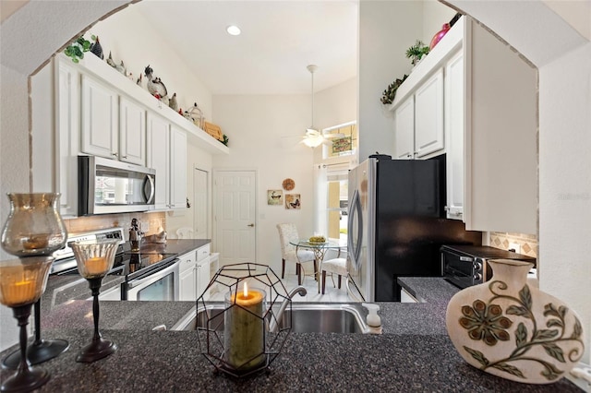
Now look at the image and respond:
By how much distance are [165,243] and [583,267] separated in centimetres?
329

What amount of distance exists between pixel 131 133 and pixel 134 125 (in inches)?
3.3

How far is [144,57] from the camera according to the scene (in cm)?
296

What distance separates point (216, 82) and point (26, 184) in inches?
174

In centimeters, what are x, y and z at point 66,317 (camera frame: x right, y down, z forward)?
(-87, 46, 102)

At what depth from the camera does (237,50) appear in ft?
11.7

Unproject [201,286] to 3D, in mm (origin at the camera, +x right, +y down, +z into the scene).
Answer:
(-1117, 1073, 3180)

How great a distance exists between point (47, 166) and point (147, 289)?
146 cm

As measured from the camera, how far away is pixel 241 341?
55 centimetres

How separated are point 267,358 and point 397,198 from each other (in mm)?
1650

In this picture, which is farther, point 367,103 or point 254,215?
point 254,215

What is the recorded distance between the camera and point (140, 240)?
2.75 metres

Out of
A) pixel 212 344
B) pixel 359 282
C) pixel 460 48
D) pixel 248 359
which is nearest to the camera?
pixel 248 359

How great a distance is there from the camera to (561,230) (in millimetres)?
614

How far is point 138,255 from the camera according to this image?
7.68ft

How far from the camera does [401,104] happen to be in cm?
261

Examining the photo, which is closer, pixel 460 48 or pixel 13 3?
pixel 13 3

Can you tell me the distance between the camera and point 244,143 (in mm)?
5105

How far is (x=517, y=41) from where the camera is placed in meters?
0.65

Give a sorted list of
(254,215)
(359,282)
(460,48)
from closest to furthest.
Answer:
(460,48), (359,282), (254,215)

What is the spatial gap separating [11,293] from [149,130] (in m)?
2.48

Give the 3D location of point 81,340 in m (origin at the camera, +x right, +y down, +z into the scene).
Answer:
(-0.54, 0.36, 0.67)

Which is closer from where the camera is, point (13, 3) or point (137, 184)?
point (13, 3)
